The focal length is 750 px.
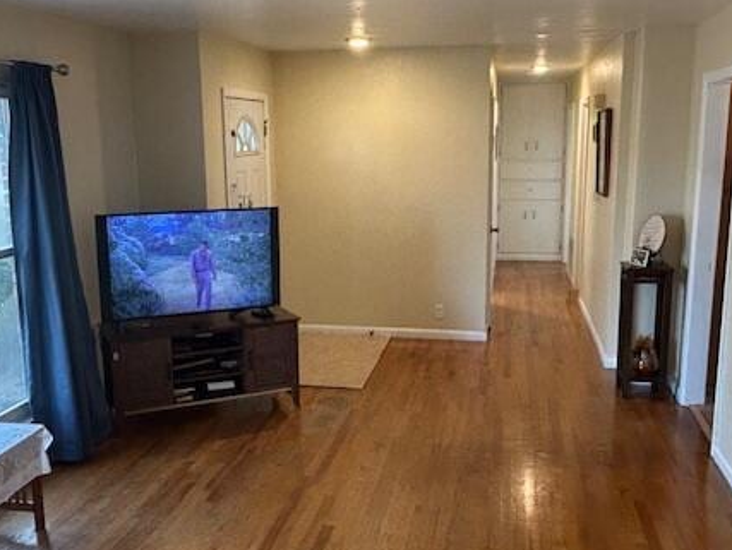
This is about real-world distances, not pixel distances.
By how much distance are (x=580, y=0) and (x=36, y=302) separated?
122 inches

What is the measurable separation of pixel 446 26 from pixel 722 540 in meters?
3.21

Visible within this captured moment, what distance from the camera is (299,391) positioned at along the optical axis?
15.9 ft

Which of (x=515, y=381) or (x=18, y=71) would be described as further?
(x=515, y=381)

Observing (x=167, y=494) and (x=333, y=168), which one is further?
(x=333, y=168)

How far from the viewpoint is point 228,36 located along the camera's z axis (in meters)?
5.03

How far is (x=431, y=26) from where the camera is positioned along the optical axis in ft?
15.3

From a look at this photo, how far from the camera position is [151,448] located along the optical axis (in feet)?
13.7

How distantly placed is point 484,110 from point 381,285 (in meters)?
1.64

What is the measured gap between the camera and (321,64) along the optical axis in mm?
6070

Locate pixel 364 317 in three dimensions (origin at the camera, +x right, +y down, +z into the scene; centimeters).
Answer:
(-2, 37, 647)

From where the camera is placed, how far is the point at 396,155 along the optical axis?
609cm

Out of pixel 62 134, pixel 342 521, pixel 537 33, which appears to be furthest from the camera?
pixel 537 33

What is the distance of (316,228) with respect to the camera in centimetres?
636

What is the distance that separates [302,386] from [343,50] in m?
2.67

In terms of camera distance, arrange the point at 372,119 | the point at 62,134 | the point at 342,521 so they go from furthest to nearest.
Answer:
the point at 372,119, the point at 62,134, the point at 342,521

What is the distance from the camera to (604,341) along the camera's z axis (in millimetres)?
5666

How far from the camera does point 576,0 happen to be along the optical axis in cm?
379

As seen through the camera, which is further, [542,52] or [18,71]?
[542,52]

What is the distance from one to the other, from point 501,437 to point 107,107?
3.04 meters

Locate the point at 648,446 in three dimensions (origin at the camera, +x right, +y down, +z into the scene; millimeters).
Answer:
(1546, 939, 4140)

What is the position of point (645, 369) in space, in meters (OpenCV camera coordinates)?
(1.80, 0.61, 4.88)

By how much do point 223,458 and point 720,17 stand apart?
3586 millimetres
